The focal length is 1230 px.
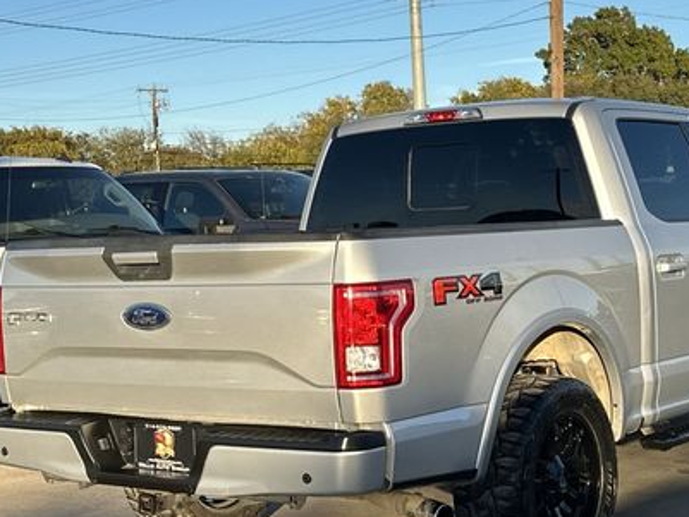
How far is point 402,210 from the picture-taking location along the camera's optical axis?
6.28 m

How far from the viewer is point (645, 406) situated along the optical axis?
5570 mm

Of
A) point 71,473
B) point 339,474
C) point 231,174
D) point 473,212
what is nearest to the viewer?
point 339,474

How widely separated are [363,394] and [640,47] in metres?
76.7

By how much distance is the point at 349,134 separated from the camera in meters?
6.58

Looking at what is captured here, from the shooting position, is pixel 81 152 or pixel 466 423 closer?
pixel 466 423

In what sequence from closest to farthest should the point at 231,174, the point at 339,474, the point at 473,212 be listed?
the point at 339,474 < the point at 473,212 < the point at 231,174

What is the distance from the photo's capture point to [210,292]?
455cm

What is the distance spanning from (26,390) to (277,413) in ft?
4.28

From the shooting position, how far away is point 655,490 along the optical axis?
21.5 feet

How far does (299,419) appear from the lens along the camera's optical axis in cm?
440

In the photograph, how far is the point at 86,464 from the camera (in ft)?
16.0

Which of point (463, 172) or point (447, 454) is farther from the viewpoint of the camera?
point (463, 172)

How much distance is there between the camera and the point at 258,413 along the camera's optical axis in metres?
4.50

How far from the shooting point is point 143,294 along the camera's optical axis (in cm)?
475

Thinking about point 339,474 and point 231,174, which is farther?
point 231,174

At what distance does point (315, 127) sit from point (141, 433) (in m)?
69.5

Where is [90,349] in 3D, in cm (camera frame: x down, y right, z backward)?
(36, -100, -493)

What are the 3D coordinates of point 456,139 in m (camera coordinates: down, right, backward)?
(-0.60, 0.56, -6.15)

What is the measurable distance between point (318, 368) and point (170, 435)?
0.75 metres

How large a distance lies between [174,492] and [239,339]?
0.66m

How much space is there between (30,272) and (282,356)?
136 cm

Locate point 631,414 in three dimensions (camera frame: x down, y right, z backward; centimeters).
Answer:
(71, 130, -549)
